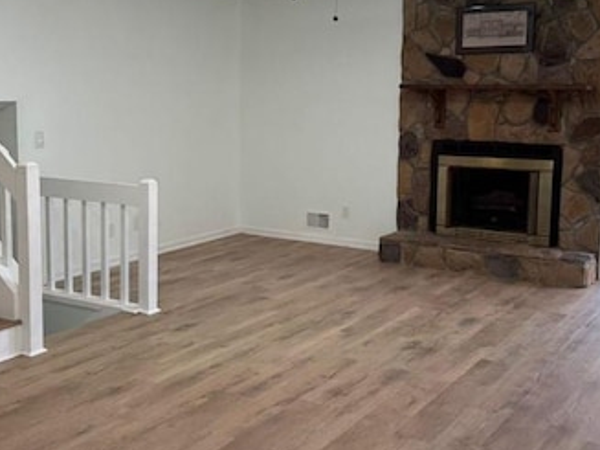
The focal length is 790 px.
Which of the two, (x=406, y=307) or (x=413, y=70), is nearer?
(x=406, y=307)

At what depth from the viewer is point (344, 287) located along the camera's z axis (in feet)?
19.7

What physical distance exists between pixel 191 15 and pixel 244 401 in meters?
4.34

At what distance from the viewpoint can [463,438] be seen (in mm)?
3483

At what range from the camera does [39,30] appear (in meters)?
5.63

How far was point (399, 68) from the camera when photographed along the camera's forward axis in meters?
7.01

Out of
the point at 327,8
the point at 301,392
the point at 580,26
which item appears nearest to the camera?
the point at 301,392

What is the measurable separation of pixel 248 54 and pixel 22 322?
167 inches

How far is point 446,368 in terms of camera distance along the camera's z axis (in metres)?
4.31

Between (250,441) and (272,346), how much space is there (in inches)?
48.7

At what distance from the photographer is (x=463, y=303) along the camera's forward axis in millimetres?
5588

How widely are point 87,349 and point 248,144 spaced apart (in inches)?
153

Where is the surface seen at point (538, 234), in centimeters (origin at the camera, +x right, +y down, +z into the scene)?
(194, 7, 657)

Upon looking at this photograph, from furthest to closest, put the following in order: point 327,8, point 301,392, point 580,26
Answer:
point 327,8
point 580,26
point 301,392

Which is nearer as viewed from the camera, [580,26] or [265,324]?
[265,324]

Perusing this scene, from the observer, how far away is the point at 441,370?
4282 mm

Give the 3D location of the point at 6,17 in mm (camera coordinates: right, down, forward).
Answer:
(-2062, -1456, 5394)

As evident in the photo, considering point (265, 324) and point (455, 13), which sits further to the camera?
point (455, 13)

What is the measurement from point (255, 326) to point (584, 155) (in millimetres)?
3086

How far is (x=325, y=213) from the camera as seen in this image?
300 inches

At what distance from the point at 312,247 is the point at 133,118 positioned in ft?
6.86

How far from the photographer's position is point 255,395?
3879mm

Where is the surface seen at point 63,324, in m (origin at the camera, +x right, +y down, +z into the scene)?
(-1.69, 0.70, 5.62)
